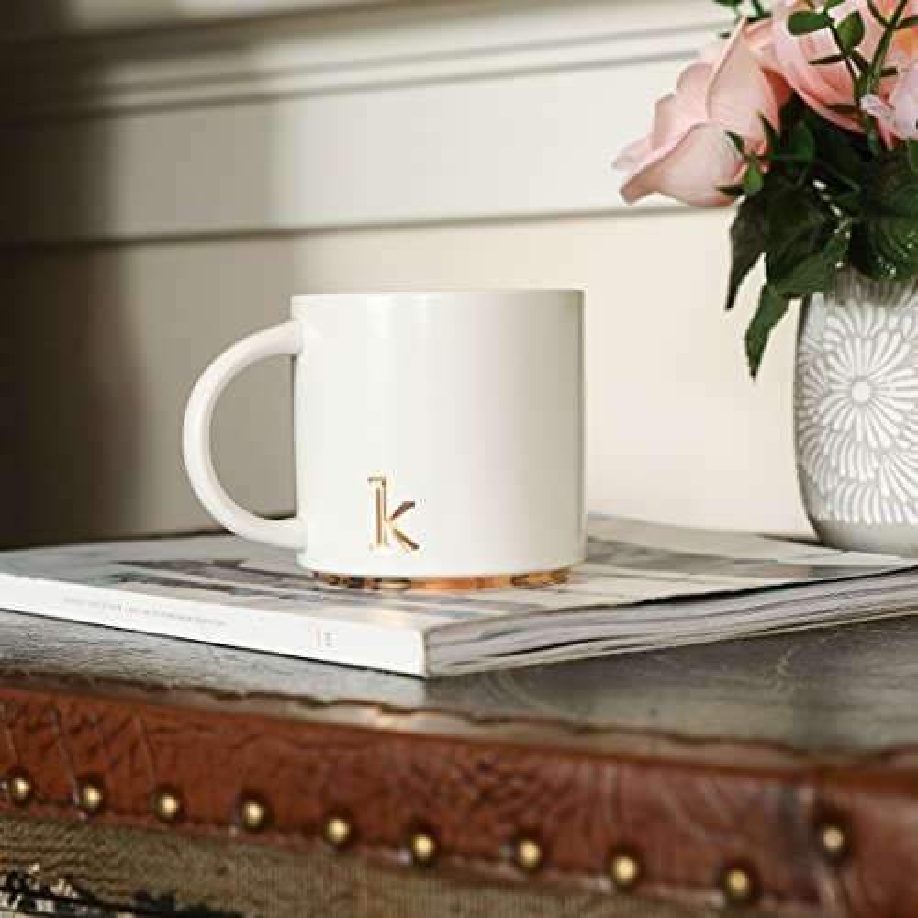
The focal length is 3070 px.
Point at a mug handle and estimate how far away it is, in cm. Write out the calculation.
Position in the image: (202, 437)
Opposite edges: (237, 342), (237, 535)
Size in pixels = 535 - 342 = 193 px
Actual size ≈ 6.0 cm
Depth = focal length * actual size / size in pixels = 3070 * 6.0 / 193 = 95.4 cm
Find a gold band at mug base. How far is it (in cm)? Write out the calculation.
Position in the image: (445, 581)
Opposite edges: (320, 582), (570, 575)
Size in pixels = sqrt((570 - 320)^2 + (582 - 575)^2) = 250 px
Actual size ≈ 7.6 cm
Depth = focal length * actual size / size in pixels = 3070 * 7.6 / 250 = 93.3 cm
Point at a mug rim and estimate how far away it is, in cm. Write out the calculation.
Position in the image: (423, 294)
Opposite edges: (291, 298), (581, 291)
Size in pixels = sqrt((581 - 291)^2 + (298 - 291)^2) = 290 px
Actual size ≈ 8.8 cm
Depth = focal length * actual size / size in pixels = 3070 * 8.8 / 290 = 93.2 cm
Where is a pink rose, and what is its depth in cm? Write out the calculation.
Position in the image: (705, 129)
Opposite edges: (630, 202), (761, 63)
Size in pixels = sqrt((761 - 630)^2 + (202 - 63)^2) = 191 px
Actual size ≈ 6.3 cm
Depth = focal length * actual size / size in pixels = 3070 * 6.3 / 191 = 101.3 cm
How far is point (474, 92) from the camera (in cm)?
131.0
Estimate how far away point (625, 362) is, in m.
1.296
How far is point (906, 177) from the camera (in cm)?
98.8
